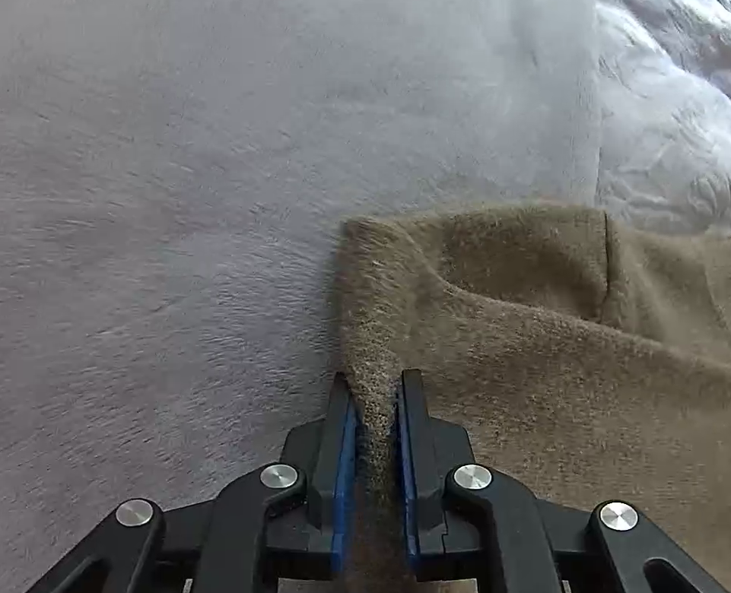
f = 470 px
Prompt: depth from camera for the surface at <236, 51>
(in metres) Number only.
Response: 0.136

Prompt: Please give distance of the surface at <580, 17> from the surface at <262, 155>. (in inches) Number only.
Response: 8.1

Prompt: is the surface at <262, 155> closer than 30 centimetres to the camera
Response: yes

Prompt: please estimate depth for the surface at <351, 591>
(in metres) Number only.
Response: 0.109

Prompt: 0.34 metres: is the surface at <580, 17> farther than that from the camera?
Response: no

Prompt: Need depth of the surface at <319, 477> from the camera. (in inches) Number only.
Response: 3.2

